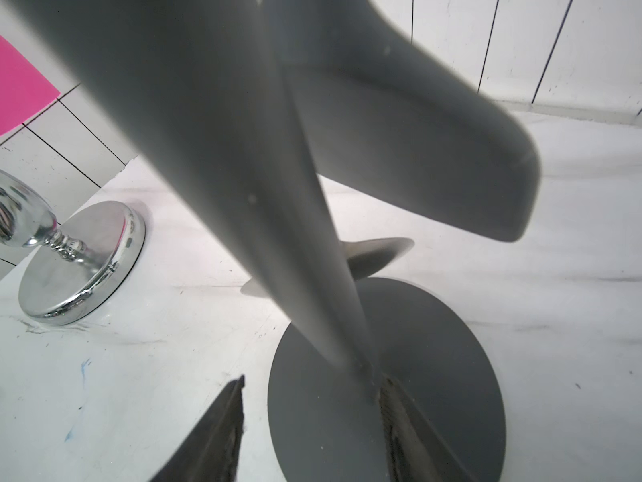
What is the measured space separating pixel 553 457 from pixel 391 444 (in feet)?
0.377

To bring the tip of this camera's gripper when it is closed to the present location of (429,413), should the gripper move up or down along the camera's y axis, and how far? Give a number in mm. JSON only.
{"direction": "down", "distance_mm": 42}

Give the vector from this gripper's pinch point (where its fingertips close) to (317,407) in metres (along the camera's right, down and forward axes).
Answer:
(0.001, 0.049, 0.078)

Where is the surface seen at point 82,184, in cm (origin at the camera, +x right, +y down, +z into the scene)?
(-39.9, -8.8, 43.0)

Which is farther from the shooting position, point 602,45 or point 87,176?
point 87,176

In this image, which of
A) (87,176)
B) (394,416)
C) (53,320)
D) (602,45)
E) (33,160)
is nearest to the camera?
(394,416)

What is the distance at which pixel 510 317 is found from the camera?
0.574 feet

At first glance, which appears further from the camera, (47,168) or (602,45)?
(47,168)

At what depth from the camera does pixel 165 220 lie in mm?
317

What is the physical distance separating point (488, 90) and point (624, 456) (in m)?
0.296

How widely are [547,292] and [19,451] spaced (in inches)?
16.38

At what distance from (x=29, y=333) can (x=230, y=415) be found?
14.03 inches

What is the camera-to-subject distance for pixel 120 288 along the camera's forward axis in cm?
27.8

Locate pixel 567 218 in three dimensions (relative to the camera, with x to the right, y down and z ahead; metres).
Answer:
(0.175, -0.015, 0.199)

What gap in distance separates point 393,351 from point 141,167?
16.80 inches

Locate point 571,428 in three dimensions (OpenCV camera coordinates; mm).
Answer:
(127, 89, 143)

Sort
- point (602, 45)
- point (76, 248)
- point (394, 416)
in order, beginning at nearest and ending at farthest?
point (394, 416)
point (602, 45)
point (76, 248)

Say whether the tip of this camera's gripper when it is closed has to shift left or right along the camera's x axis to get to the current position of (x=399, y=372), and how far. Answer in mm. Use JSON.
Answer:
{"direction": "right", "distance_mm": 52}

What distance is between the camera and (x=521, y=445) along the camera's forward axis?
0.472 ft

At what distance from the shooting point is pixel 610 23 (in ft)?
0.710

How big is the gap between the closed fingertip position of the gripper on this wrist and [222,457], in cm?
3.2

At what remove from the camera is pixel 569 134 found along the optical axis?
0.773 ft

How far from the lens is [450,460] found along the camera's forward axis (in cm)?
6.2

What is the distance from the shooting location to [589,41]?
0.229 metres

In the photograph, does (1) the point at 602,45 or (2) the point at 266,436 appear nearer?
(2) the point at 266,436

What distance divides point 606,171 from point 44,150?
0.649 metres

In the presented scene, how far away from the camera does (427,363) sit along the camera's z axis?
0.560 feet
